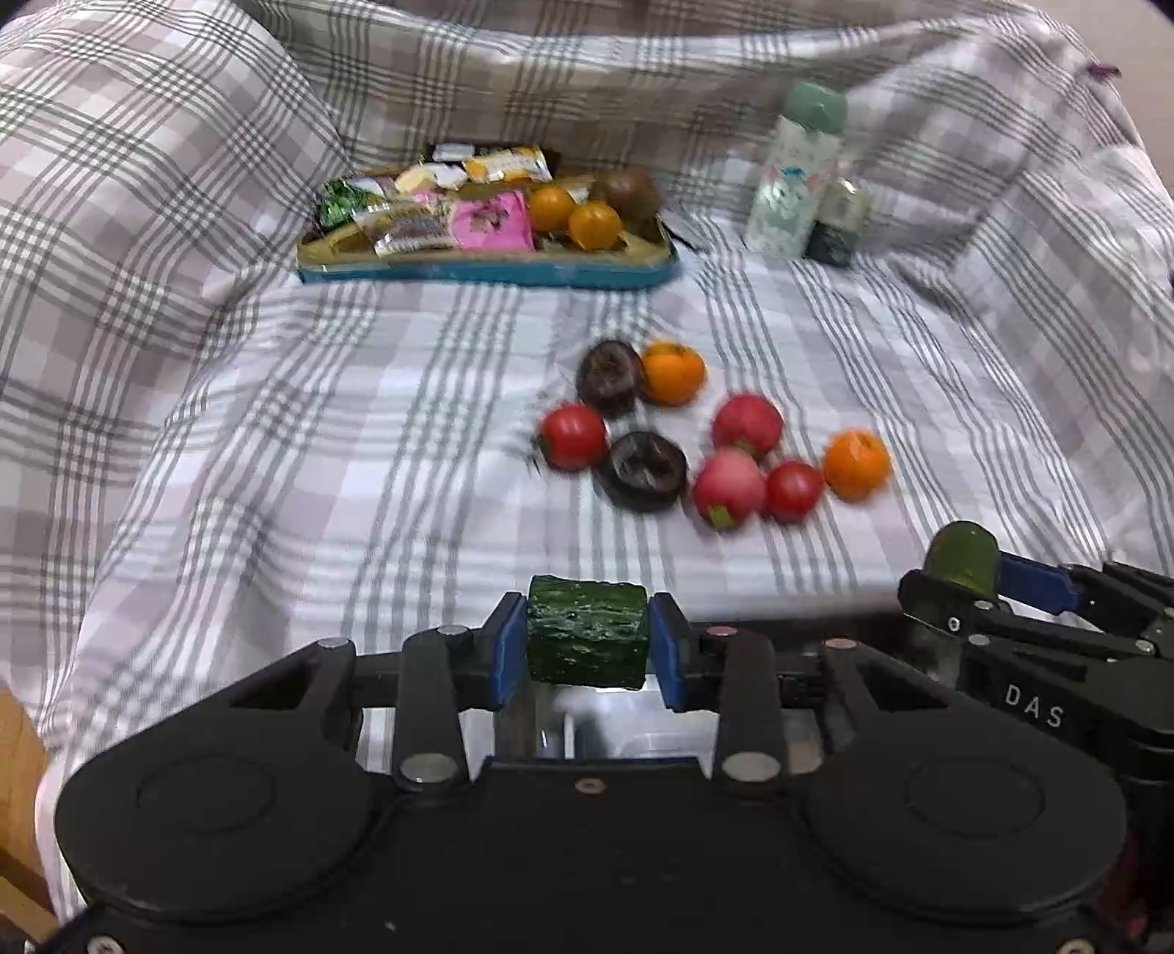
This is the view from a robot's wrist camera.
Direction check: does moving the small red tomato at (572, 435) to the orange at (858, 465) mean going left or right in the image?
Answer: right
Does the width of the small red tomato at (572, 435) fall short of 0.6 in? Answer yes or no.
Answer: no
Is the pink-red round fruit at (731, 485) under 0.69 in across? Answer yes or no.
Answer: no
